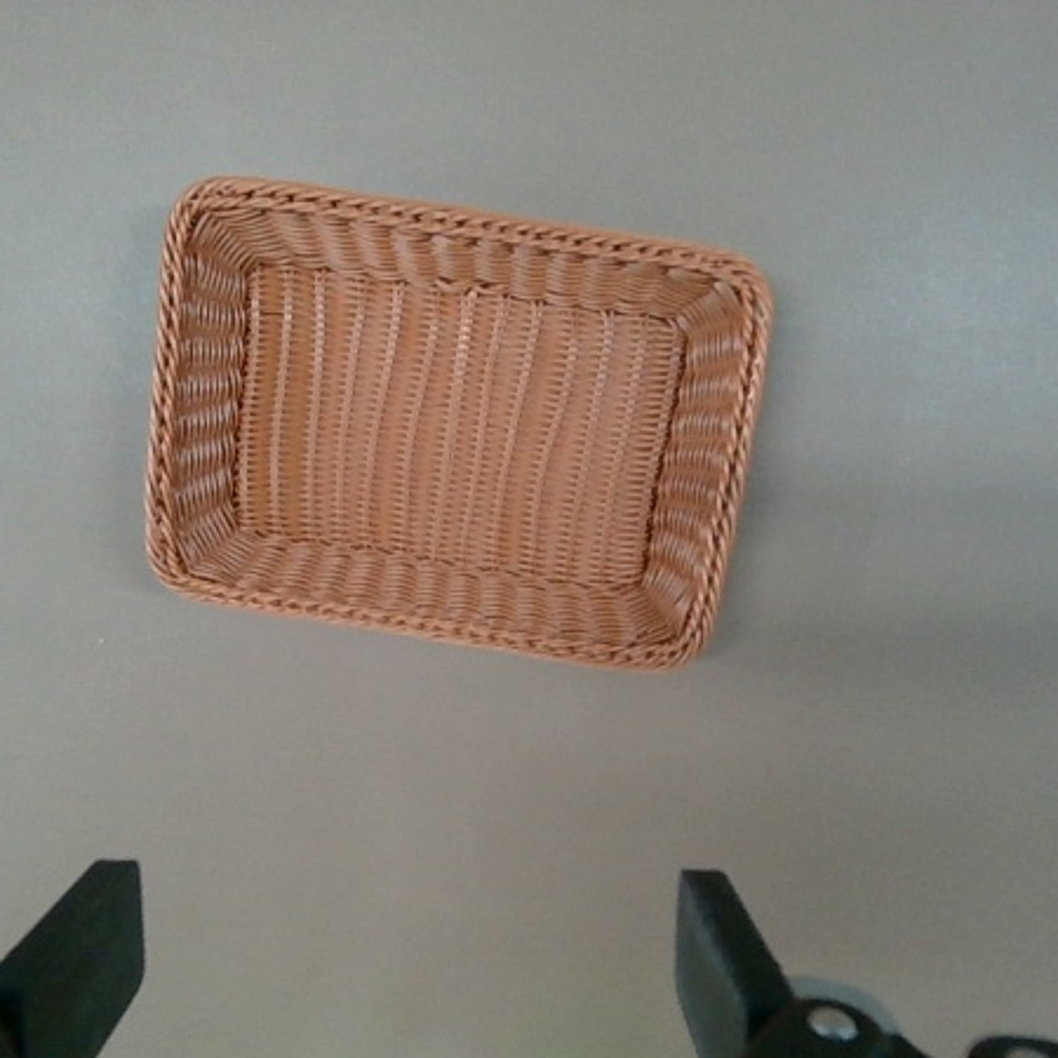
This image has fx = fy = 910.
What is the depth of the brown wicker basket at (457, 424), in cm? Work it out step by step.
Real size ~ 34.3 cm
Edges: (156, 376), (743, 470)
Apparent size = sqrt((743 - 156)**2 + (470 - 376)**2) = 594 px
Depth = focal length * real size / apparent size = 910 * 34.3 / 594 = 52.5 cm
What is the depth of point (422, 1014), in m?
0.669
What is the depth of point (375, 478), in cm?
58.8
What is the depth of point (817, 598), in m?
0.596
